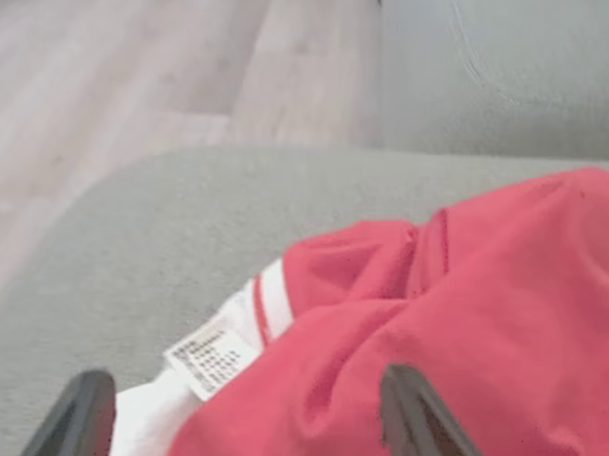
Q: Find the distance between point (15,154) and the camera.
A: 112.4 centimeters
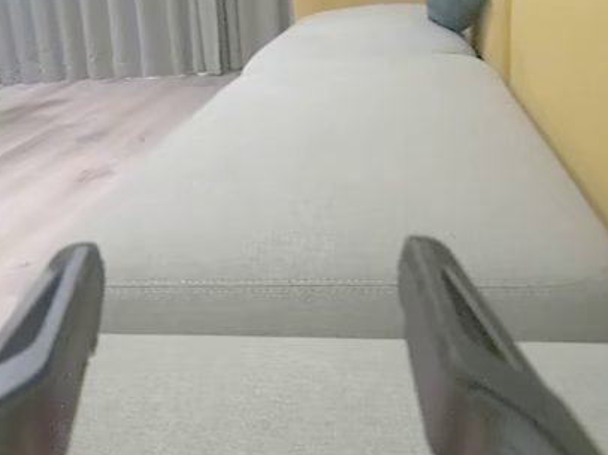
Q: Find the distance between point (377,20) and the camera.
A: 221.4 centimeters
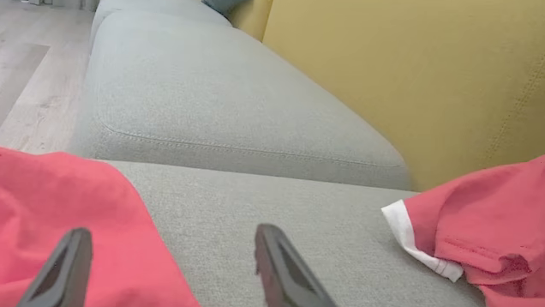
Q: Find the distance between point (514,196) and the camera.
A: 38.3 centimeters
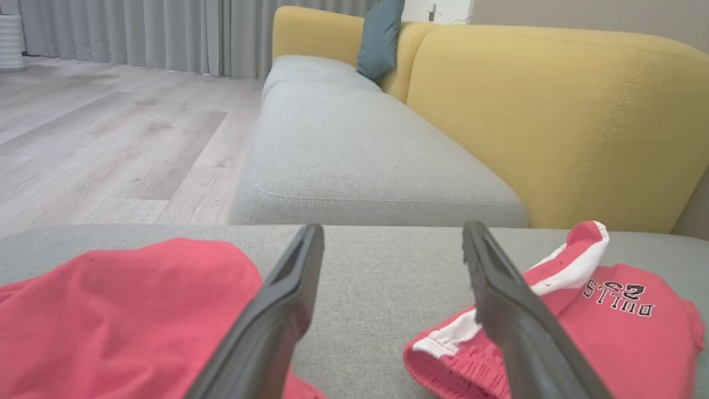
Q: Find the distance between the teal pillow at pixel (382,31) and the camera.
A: 176.4 centimeters
